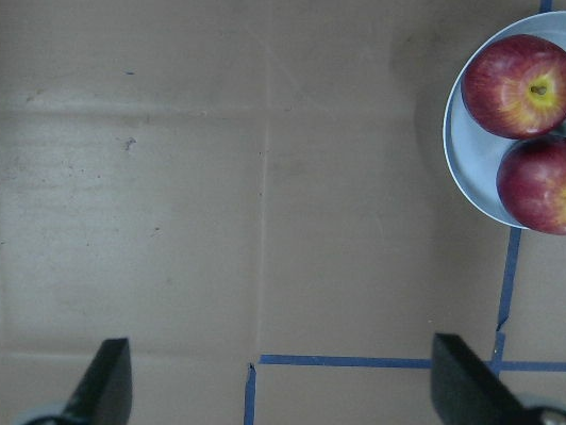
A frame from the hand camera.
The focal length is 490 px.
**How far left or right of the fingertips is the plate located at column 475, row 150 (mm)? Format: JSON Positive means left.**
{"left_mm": -189}

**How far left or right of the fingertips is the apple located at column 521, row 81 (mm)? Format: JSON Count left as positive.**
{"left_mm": -190}

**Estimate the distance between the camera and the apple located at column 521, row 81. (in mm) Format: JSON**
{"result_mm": 358}

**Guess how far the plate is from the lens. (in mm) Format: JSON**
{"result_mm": 430}

